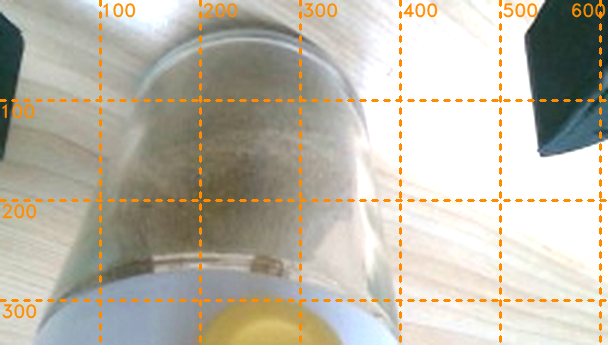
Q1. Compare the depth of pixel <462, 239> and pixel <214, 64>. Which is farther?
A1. pixel <462, 239>

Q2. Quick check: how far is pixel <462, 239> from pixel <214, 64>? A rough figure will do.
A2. approx. 0.11 m

